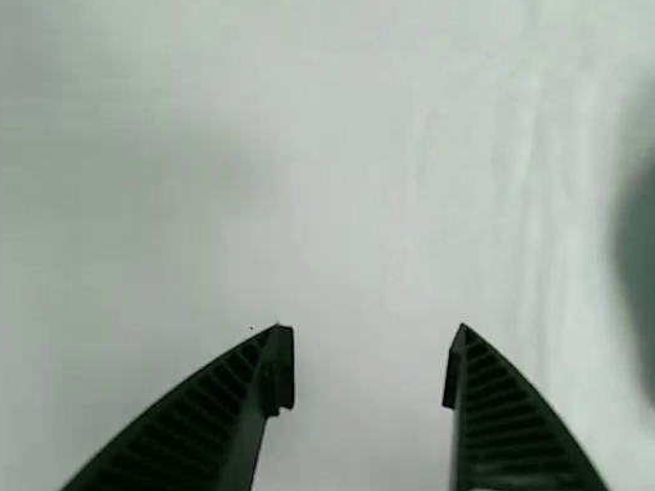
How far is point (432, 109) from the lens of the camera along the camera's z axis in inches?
7.72

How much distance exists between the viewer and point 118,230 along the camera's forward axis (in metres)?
0.231

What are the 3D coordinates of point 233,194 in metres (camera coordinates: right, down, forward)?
(-0.036, -0.020, 0.217)

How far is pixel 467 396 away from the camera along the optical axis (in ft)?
0.342

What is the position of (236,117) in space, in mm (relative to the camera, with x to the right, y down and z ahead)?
(-34, -48, 211)

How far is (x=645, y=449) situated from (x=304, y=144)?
0.168 m

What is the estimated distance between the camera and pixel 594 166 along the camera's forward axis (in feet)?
0.621

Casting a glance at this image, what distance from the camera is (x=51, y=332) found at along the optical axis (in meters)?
0.248

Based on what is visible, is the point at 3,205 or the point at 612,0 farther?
the point at 3,205

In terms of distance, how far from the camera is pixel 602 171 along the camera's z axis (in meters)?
0.189

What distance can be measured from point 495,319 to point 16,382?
0.216m

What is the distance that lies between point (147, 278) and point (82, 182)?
4.7cm

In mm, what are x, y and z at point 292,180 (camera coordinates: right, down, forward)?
(-13, -24, 212)

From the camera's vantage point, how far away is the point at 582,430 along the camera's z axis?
8.18 inches

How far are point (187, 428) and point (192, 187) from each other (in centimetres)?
13.9

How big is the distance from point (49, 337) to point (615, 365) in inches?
9.16

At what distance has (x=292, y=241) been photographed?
216mm

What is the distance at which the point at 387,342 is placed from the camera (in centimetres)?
21.7

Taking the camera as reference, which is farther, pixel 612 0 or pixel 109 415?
pixel 109 415
